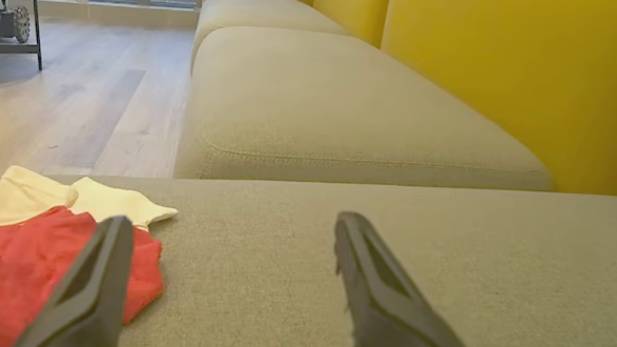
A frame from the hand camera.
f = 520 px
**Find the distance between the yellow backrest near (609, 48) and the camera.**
around 79.3cm

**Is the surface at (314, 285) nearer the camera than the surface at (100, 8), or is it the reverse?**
the surface at (314, 285)

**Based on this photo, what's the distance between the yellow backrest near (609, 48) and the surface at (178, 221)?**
around 68.1cm

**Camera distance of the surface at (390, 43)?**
around 166.8cm

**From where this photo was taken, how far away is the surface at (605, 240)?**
around 49.3cm

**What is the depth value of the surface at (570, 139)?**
around 85.1cm

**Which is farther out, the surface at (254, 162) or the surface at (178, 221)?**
the surface at (254, 162)

